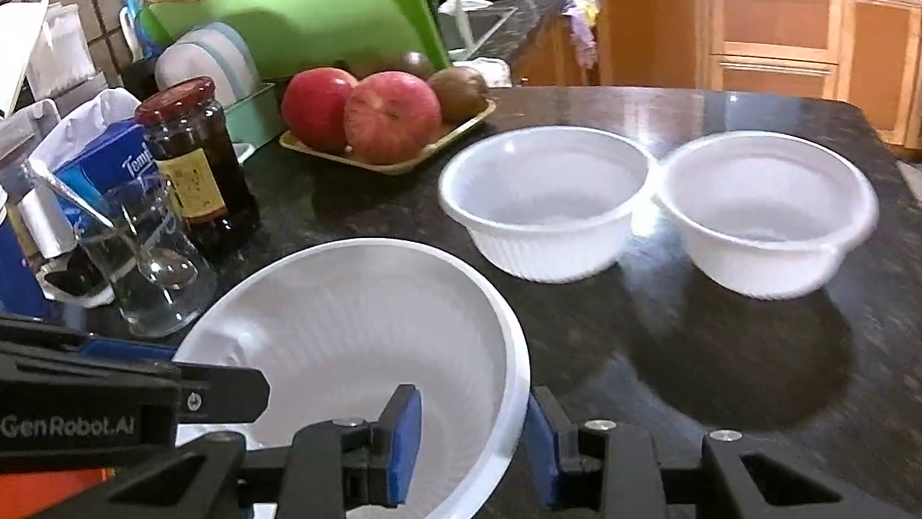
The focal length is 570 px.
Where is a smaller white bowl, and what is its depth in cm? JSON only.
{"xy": [545, 200], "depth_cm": 39.5}
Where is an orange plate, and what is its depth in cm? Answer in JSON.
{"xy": [388, 169], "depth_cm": 47.7}
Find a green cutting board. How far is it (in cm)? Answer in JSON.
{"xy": [353, 6], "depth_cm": 59.6}
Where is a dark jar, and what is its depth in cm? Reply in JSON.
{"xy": [183, 117], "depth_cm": 37.7}
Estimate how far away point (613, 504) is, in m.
0.07
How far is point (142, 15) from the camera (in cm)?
66.0
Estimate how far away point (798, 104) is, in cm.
50.8
